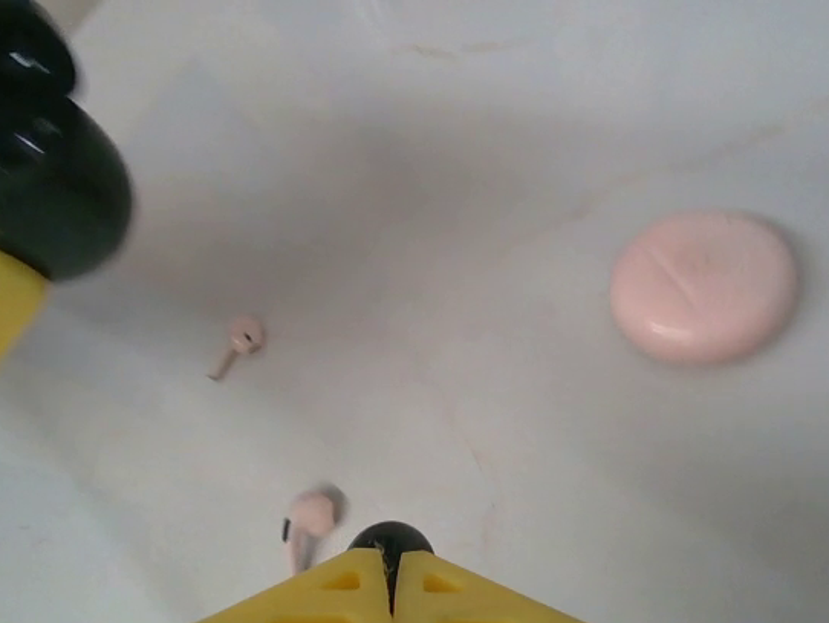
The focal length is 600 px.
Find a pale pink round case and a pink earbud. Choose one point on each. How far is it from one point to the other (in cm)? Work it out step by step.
Pale pink round case: at (704, 283), depth ≈ 16.6 cm
Pink earbud: at (309, 521), depth ≈ 20.8 cm
Gap in the image plane ≈ 13.8 cm
Depth gap = 20.8 - 16.6 = 4.2 cm
Distance = sqrt(gap in the image plane^2 + depth gap^2) = sqrt(13.8^2 + 4.2^2) = 14.4 cm
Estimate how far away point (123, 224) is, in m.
0.114
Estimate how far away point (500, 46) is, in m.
0.278
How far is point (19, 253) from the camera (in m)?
0.110
